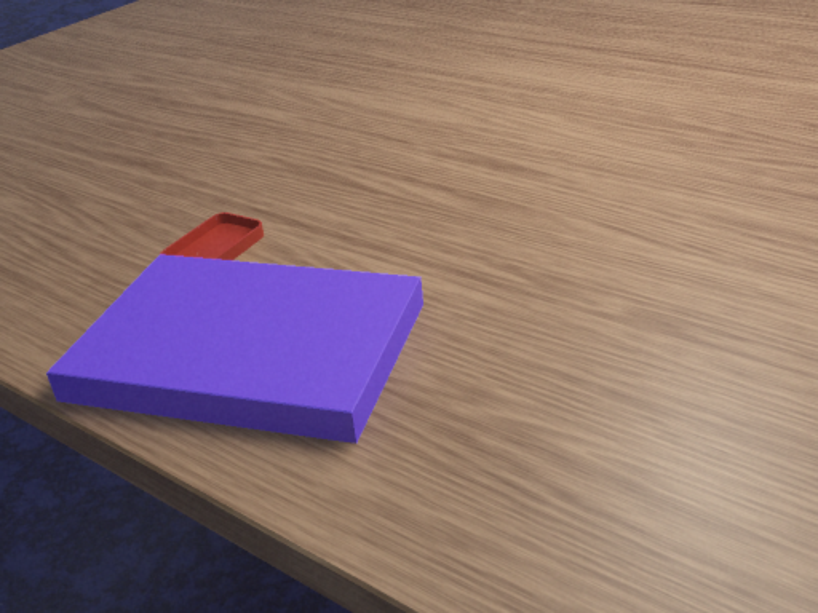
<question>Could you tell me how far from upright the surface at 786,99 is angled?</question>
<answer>90 deg</answer>
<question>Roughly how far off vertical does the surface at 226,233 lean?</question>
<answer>89 deg</answer>
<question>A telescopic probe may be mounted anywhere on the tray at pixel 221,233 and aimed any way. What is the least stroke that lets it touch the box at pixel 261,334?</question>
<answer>0.7 cm</answer>
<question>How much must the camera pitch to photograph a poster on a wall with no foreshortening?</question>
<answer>34 deg</answer>
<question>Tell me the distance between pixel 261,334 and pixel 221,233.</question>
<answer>18.9 cm</answer>
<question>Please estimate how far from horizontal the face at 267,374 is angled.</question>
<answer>0 deg</answer>
